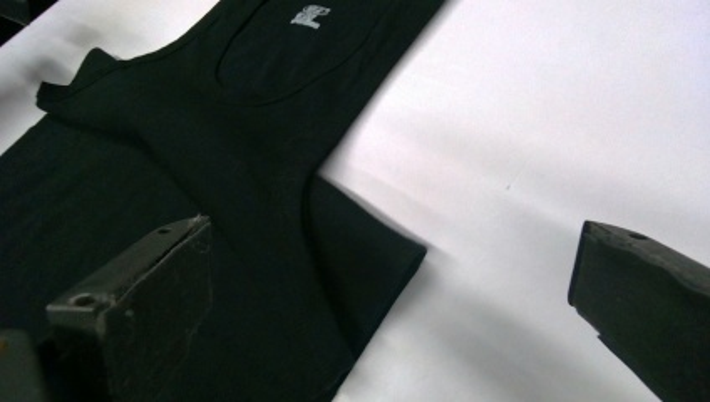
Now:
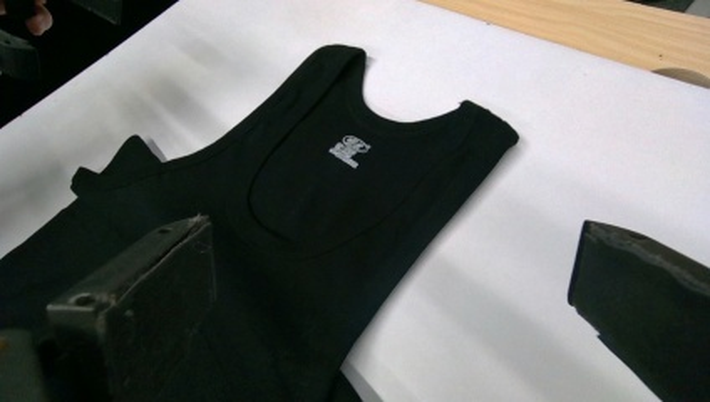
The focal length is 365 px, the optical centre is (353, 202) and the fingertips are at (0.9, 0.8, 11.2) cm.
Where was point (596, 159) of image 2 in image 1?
out of view
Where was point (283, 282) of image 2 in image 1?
[256, 124]
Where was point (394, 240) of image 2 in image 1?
[359, 71]
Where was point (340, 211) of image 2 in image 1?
[306, 63]
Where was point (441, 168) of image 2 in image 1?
[399, 7]
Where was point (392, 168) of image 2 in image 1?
[352, 19]
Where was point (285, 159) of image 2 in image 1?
[249, 37]
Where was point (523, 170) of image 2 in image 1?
out of view
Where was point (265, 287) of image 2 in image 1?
[238, 132]
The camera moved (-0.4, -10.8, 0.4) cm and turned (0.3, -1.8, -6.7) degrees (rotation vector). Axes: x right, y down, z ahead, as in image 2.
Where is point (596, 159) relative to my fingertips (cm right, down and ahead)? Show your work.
In image 1: out of view, so can't triangulate
Estimated depth ≈ 23.1 cm
Right of the camera ≈ 15.6 cm
Down from the camera ≈ -2.7 cm
From the fingertips = (right, down, depth) - fingertips = (15.6, -2.7, 23.1) - (0.9, 0.8, 11.2) = (14.7, -3.5, 11.9) cm
Would the fingertips close on that exact spot? no
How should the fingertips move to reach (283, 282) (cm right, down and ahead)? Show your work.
In image 1: (256, 124)
Lens distortion: small
Corrected for the turn = (256, 124) rotated by (-0.3, 1.8, 6.7) degrees = (278, 117)
Parallax in y = 117 - 282 = -165 px
Pixels from centre = 117 - 202 = -85 px
Depth = (focal length · move down - pixels from centre · move ahead) / parallax = (365 · (-10.8) - (-85) · 0.4) / (-165) = (-3942 - (-34)) / (-165) = -3908 / (-165) = 23.7 cm
Right of the camera = (x - centre x) · depth / focal length = (283 - 353) · 23.7 / 365 = -4.5 cm
Down from the camera = (y - centre y) · depth / focal length = (282 - 202) · 23.7 / 365 = 5.2 cm
From the fingertips = (right, down, depth) - fingertips = (-4.5, 5.2, 23.7) - (0.9, 0.8, 11.2) = (-5.4, 4.4, 12.5) cm
Would the fingertips close on that exact spot? no
